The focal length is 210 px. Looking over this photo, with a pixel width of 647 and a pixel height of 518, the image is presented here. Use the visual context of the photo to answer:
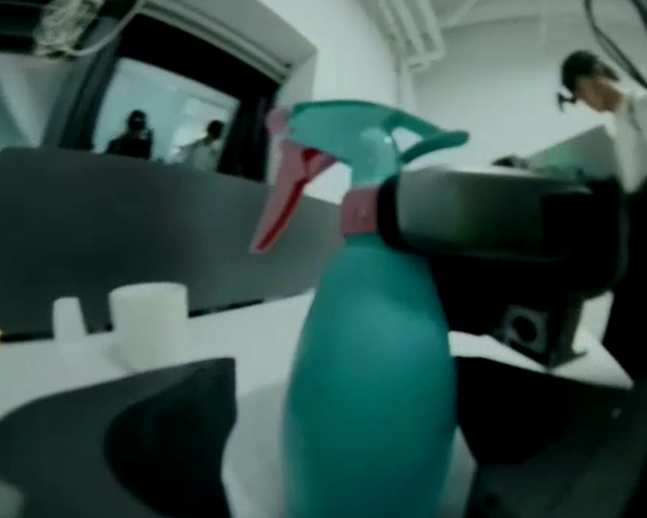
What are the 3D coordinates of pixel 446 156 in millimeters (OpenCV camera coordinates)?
(1059, -898, 1575)

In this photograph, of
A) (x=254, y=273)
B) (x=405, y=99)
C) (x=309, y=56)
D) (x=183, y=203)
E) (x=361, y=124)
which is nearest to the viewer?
(x=361, y=124)

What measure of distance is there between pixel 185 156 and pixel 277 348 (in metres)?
1.77

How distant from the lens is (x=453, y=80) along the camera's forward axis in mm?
1439

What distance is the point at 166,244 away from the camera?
29.4cm

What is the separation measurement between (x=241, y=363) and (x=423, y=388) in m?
0.22

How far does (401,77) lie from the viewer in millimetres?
1469

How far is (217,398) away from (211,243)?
13.16 inches

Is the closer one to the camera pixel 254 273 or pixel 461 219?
pixel 461 219

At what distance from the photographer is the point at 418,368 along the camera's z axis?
0.06 metres

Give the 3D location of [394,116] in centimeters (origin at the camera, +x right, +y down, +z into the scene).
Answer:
(3.0, -6.3, 8.1)

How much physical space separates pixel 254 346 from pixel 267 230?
20.8 cm

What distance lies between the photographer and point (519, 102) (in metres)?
1.11

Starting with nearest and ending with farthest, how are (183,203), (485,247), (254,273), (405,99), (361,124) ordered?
(485,247) → (361,124) → (183,203) → (254,273) → (405,99)

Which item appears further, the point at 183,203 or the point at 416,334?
the point at 183,203

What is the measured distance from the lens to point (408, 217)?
0.07 metres

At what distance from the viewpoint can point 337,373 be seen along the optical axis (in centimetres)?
6.7

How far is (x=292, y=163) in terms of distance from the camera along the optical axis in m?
0.10

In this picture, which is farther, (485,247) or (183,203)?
(183,203)

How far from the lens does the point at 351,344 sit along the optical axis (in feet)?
0.22

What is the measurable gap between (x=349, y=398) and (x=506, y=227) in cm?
7.8

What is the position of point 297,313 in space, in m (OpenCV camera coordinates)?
(-0.051, 0.103, 0.405)

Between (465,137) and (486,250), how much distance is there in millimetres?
53
